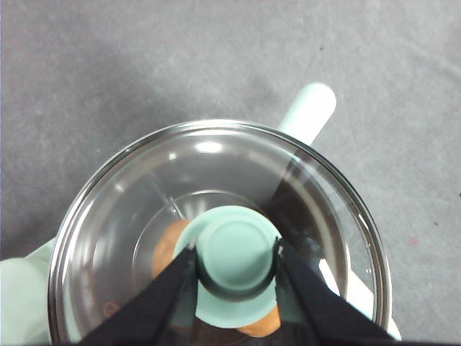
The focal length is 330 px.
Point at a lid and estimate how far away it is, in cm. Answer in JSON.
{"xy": [125, 223], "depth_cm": 17.0}
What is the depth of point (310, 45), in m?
0.425
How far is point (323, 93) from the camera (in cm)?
26.2
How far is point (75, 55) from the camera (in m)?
0.379
